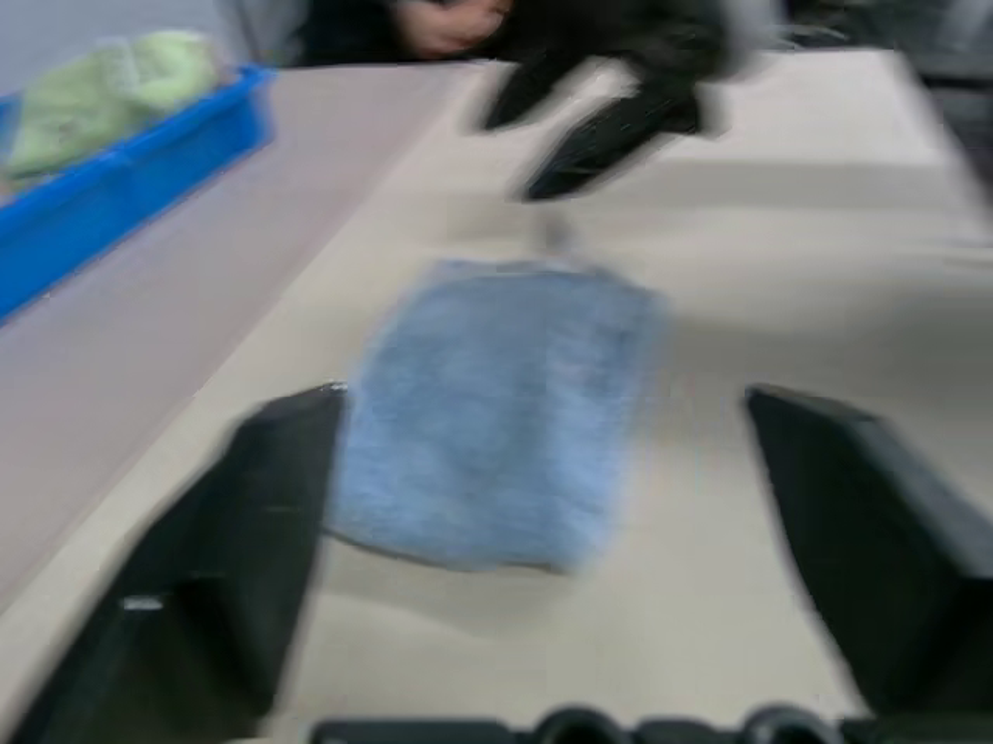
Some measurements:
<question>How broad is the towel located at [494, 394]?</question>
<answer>12.4 cm</answer>
